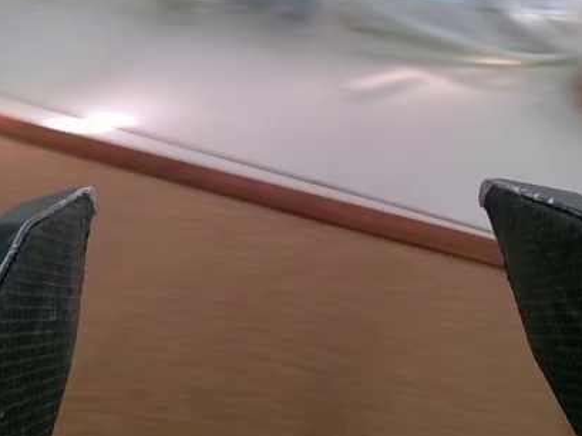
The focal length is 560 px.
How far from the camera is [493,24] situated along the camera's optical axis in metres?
0.45

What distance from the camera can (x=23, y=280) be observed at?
0.07 metres

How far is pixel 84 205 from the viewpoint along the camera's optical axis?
0.313 ft

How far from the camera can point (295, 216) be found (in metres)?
0.30

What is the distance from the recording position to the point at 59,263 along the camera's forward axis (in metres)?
0.08

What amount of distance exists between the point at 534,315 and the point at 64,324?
7.1 centimetres

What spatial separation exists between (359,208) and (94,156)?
160 mm

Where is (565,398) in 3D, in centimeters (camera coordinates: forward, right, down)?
(8.2, 3.7, 2.5)

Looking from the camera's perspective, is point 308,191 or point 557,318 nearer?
point 557,318

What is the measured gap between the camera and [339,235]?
296 millimetres

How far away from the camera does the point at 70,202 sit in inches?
3.44

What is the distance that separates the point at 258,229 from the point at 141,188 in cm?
7.3

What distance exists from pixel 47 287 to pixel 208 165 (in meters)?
0.28

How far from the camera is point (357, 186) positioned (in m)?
0.34

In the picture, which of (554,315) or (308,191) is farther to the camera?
(308,191)

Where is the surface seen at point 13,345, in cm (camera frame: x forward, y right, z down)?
(6.4, -3.2, 1.5)

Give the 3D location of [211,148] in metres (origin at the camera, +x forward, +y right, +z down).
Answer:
(0.361, -0.052, -0.045)

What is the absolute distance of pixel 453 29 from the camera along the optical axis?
1.504 ft

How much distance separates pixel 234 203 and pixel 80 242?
21.7cm
